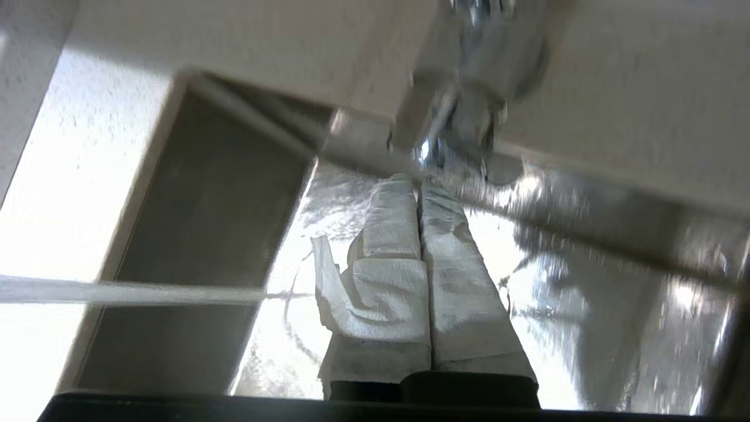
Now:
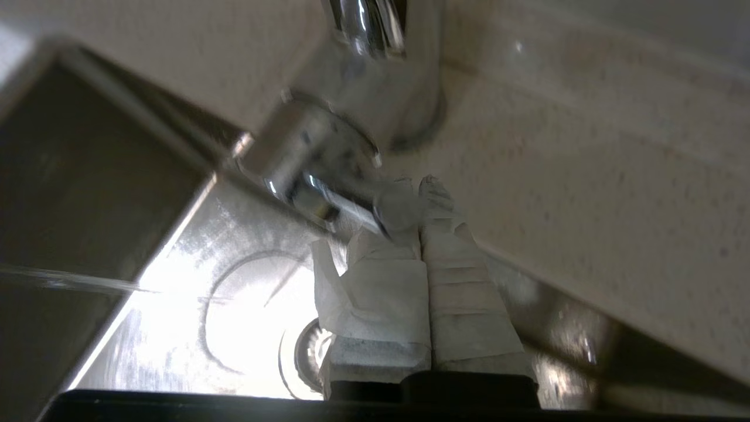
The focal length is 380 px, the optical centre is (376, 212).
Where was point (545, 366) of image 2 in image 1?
[676, 285]
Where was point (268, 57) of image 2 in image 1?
[365, 42]
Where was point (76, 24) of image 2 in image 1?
[197, 55]
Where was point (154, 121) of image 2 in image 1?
[265, 122]
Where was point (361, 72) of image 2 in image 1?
[479, 41]
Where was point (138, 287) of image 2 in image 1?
[275, 267]
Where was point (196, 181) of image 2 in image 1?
[302, 168]
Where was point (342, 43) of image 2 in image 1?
[458, 19]
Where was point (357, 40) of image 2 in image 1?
[472, 9]
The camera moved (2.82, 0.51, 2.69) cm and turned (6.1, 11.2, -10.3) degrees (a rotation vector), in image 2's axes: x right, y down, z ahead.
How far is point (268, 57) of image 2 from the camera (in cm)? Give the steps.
In image 1: (365, 42)
Lens distortion: small
Corrected for the turn = (365, 42) rotated by (-6.1, -11.2, 10.3) degrees = (318, 80)
Disparity in x = 318 - 268 = 50 px
Pixels from centre = 318 - 376 = -58 px
Depth = (focal length × move right - pixels from centre × move ahead) / disparity = (380 × 2.82 - (-58) × 2.69) / 50 = (1071.6 - (-156.02)) / 50 = 1227.62 / 50 = 24.6 cm
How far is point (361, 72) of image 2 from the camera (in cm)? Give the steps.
In image 1: (479, 41)
Lens distortion: small
Corrected for the turn = (479, 41) rotated by (-6.1, -11.2, 10.3) degrees = (423, 106)
Disparity in x = 423 - 361 = 62 px
Pixels from centre = 423 - 376 = 47 px
Depth = (focal length × move right - pixels from centre × move ahead) / disparity = (380 × 2.82 - 47 × 2.69) / 62 = (1071.6 - 126.43) / 62 = 945.17 / 62 = 15.2 cm
